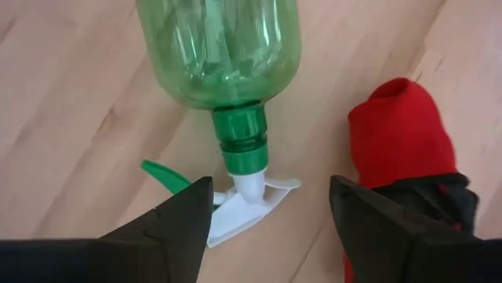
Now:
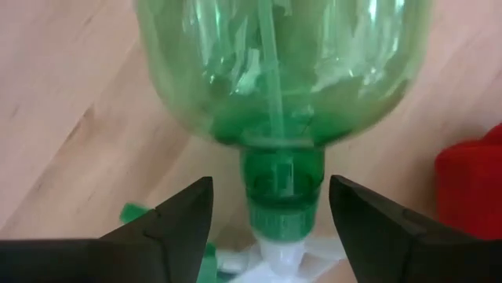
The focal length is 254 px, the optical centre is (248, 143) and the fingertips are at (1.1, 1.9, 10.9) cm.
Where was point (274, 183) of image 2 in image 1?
[235, 131]
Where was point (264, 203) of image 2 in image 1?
[230, 149]
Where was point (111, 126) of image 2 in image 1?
[127, 117]
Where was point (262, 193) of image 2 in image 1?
[228, 141]
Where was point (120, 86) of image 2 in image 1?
[132, 89]
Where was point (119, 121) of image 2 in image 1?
[133, 113]
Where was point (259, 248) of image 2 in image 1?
[233, 184]
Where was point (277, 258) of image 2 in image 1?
[245, 188]
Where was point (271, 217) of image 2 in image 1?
[235, 157]
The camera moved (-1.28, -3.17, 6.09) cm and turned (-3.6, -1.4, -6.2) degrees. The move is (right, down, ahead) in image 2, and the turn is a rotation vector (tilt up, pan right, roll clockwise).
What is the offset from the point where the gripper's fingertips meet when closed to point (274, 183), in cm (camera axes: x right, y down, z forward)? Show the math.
Match in image 1: (235, 131)
Lens distortion: small
Corrected for the turn = (235, 131) rotated by (3.6, 1.4, 6.2) degrees = (243, 114)
Parallax in y = 114 − 183 = -69 px
Pixels from centre = 114 − 143 = -29 px
Depth = (focal length × move down − pixels from centre × move ahead) / parallax = (254 × (-3.17) − (-29) × 6.09) / (-69) = (-805.18 − (-176.61)) / (-69) = -628.57 / (-69) = 9.1 cm
Right of the camera = (x − centre x) × depth / focal length = (274 − 248) × 9.1 / 254 = 0.9 cm
Down from the camera = (y − centre y) × depth / focal length = (183 − 143) × 9.1 / 254 = 1.4 cm
Offset = (right, down, depth) − fingertips = (0.9, 1.4, 9.1) − (1.1, 1.9, 10.9) = (-0.2, -0.5, -1.8) cm
Between the fingers? maybe
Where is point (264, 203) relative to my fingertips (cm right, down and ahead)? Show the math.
Match in image 1: (230, 149)
Lens distortion: small
Corrected for the turn = (230, 149) rotated by (3.6, 1.4, 6.2) degrees = (237, 131)
Parallax in y = 131 − 203 = -72 px
Pixels from centre = 131 − 143 = -12 px
Depth = (focal length × move down − pixels from centre × move ahead) / parallax = (254 × (-3.17) − (-12) × 6.09) / (-72) = (-805.18 − (-73.08)) / (-72) = -732.1 / (-72) = 10.2 cm
Right of the camera = (x − centre x) × depth / focal length = (264 − 248) × 10.2 / 254 = 0.6 cm
Down from the camera = (y − centre y) × depth / focal length = (203 − 143) × 10.2 / 254 = 2.4 cm
Offset = (right, down, depth) − fingertips = (0.6, 2.4, 10.2) − (1.1, 1.9, 10.9) = (-0.5, 0.5, -0.7) cm
Between the fingers? yes
